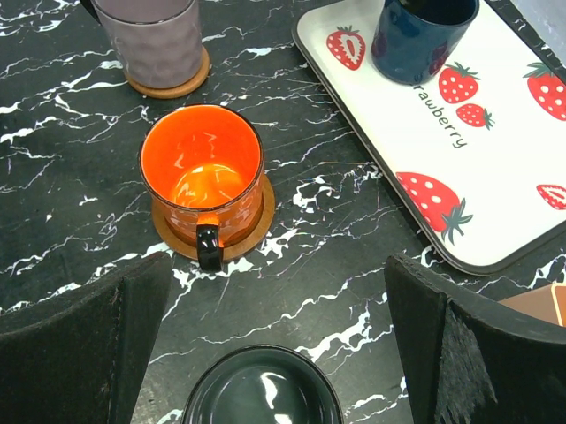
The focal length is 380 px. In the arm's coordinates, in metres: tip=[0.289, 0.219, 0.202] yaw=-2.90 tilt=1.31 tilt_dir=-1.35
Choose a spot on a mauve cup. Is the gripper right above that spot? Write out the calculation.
Mauve cup: at (150, 26)
Where the gripper would land: (264, 332)
Error right in the picture ≈ -0.103 m
Error up in the picture ≈ 0.229 m
Picture right, in the arm's axes = (cos(yaw), sin(yaw)) = (cos(-2.90), sin(-2.90)) = (-0.971, -0.239)
Picture up, in the arm's axes = (-sin(yaw), cos(yaw)) = (0.239, -0.971)
Move = error right × picture right + error up × picture up = -0.103 × (-0.971, -0.239) + 0.229 × (0.239, -0.971) = (0.155, -0.198) m
Target = tip + move = (0.289, 0.219) + (0.155, -0.198) = (0.444, 0.021) m
Length of the move = √(0.155² + (-0.198)²) = 0.251 m
Lined up (within 0.02 m)? 0.251 ≥ 0.02, so no
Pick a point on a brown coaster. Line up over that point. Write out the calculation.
Brown coaster: at (177, 92)
Where the gripper would land: (264, 332)
Error right in the picture ≈ -0.096 m
Error up in the picture ≈ 0.235 m
Picture right, in the arm's axes = (cos(yaw), sin(yaw)) = (cos(-2.90), sin(-2.90)) = (-0.971, -0.239)
Picture up, in the arm's axes = (-sin(yaw), cos(yaw)) = (0.239, -0.971)
Move = error right × picture right + error up × picture up = -0.096 × (-0.971, -0.239) + 0.235 × (0.239, -0.971) = (0.149, -0.205) m
Target = tip + move = (0.289, 0.219) + (0.149, -0.205) = (0.438, 0.014) m
Length of the move = √(0.149² + (-0.205)²) = 0.253 m
Lined up to begin with (within 0.02 m)? 0.253 ≥ 0.02, so no
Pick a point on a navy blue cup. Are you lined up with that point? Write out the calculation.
Navy blue cup: at (421, 28)
Where the gripper would land: (264, 332)
Error right in the picture ≈ 0.140 m
Error up in the picture ≈ 0.268 m
Picture right, in the arm's axes = (cos(yaw), sin(yaw)) = (cos(-2.90), sin(-2.90)) = (-0.971, -0.239)
Picture up, in the arm's axes = (-sin(yaw), cos(yaw)) = (0.239, -0.971)
Move = error right × picture right + error up × picture up = 0.140 × (-0.971, -0.239) + 0.268 × (0.239, -0.971) = (-0.072, -0.294) m
Target = tip + move = (0.289, 0.219) + (-0.072, -0.294) = (0.217, -0.075) m
Length of the move = √((-0.072)² + (-0.294)²) = 0.303 m
Lined up (within 0.02 m)? 0.303 ≥ 0.02, so no
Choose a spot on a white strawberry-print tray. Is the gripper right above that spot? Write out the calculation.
White strawberry-print tray: at (489, 145)
Where the gripper would land: (264, 332)
Error right in the picture ≈ 0.236 m
Error up in the picture ≈ 0.194 m
Picture right, in the arm's axes = (cos(yaw), sin(yaw)) = (cos(-2.90), sin(-2.90)) = (-0.971, -0.239)
Picture up, in the arm's axes = (-sin(yaw), cos(yaw)) = (0.239, -0.971)
Move = error right × picture right + error up × picture up = 0.236 × (-0.971, -0.239) + 0.194 × (0.239, -0.971) = (-0.183, -0.245) m
Target = tip + move = (0.289, 0.219) + (-0.183, -0.245) = (0.106, -0.026) m
Length of the move = √((-0.183)² + (-0.245)²) = 0.306 m
Lined up (within 0.02 m)? 0.306 ≥ 0.02, so no
